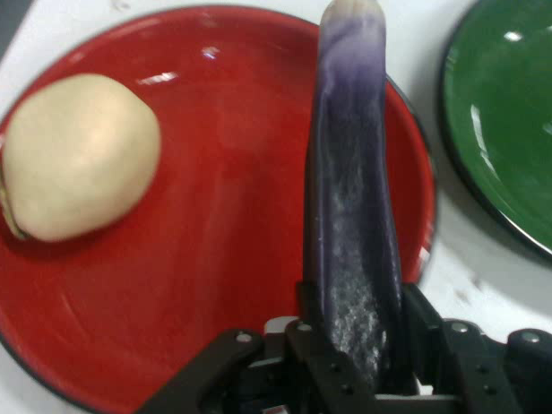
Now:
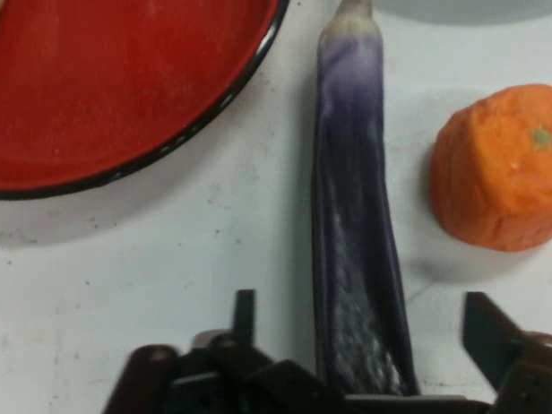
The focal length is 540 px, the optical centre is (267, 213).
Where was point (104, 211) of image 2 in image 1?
out of view
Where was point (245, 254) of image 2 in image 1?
out of view
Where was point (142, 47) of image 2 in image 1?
[269, 266]
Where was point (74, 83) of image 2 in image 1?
[200, 288]
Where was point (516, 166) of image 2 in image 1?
out of view
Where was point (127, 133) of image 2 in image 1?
hidden
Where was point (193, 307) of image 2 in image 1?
out of view
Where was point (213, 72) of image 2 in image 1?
hidden
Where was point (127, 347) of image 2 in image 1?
out of view
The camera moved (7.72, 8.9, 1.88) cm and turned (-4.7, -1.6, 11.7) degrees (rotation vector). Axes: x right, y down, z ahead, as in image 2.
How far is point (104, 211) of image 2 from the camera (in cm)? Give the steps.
In image 1: out of view, so can't triangulate
Depth ≈ 26.2 cm
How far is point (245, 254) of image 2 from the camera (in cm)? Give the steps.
In image 1: out of view, so can't triangulate
Depth ≈ 24.8 cm
